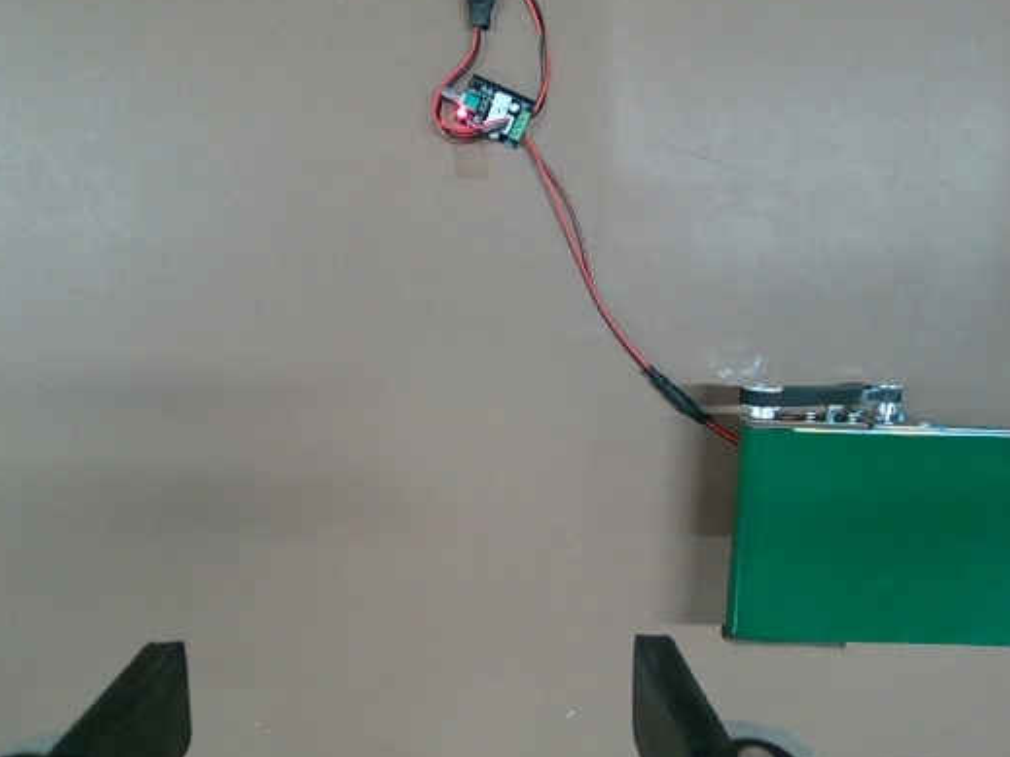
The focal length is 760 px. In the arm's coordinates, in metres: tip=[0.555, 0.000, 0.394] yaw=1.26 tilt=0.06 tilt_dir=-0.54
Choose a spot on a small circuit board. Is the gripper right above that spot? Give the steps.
Small circuit board: at (485, 100)
Where the gripper would land: (457, 375)
Error right in the picture ≈ 0.023 m
Error up in the picture ≈ 0.196 m
Picture right, in the arm's axes = (cos(yaw), sin(yaw)) = (cos(1.26), sin(1.26)) = (0.306, 0.952)
Picture up, in the arm's axes = (-sin(yaw), cos(yaw)) = (-0.952, 0.306)
Move = error right · picture right + error up · picture up = 0.023 · (0.306, 0.952) + 0.196 · (-0.952, 0.306) = (-0.180, 0.082) m
New position = tip + move = (0.555, 0.000) + (-0.180, 0.082) = (0.375, 0.082) m
Length of the move = √((-0.180)² + 0.082²) = 0.198 m
Lined up (within 0.02 m)? 0.198 ≥ 0.02, so no
